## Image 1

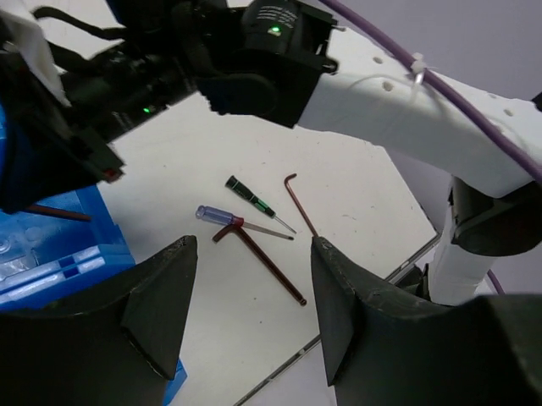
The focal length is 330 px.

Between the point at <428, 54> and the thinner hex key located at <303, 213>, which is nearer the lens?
the thinner hex key located at <303, 213>
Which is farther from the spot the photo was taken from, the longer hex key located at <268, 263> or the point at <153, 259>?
the longer hex key located at <268, 263>
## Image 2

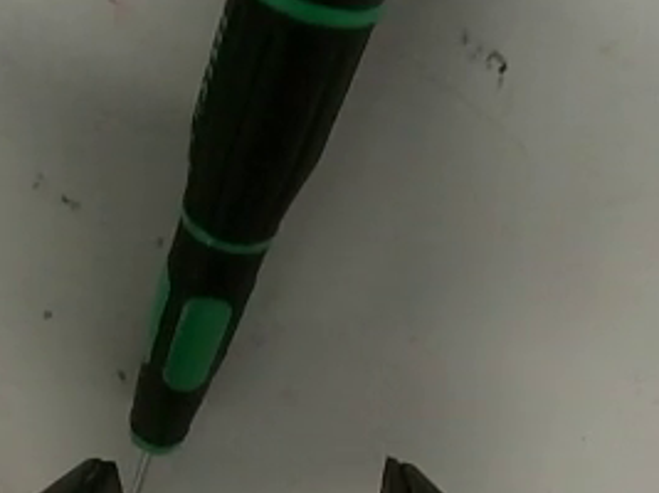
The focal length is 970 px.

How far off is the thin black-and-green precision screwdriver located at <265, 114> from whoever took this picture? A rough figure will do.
11 centimeters
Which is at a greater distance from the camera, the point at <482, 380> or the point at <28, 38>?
the point at <482, 380>
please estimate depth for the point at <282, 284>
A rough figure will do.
15 centimeters
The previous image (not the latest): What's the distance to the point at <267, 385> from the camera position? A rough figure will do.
45 centimeters
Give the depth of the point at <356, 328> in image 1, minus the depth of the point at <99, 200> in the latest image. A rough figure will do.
-6 centimeters
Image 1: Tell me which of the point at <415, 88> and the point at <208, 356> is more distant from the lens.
the point at <208, 356>
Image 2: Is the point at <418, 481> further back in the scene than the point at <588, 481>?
no
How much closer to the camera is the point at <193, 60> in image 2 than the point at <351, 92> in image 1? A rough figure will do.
10 centimeters
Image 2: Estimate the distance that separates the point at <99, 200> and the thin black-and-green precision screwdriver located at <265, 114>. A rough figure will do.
4 centimeters
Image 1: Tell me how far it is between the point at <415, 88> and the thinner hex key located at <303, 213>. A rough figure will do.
39 centimeters
